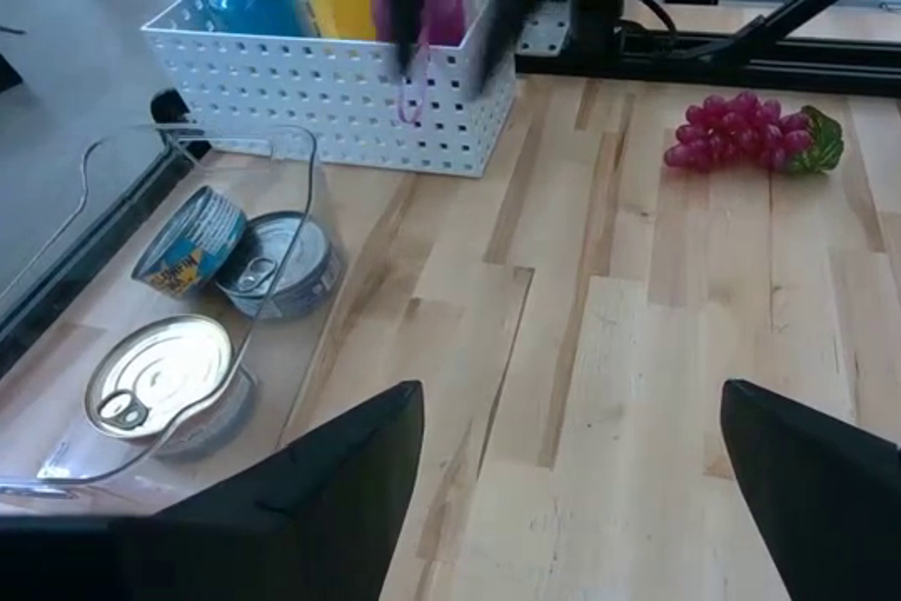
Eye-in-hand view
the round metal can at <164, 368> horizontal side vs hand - Left
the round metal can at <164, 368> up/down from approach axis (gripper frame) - Down by 0.095 meters
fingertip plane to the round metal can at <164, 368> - 0.202 meters
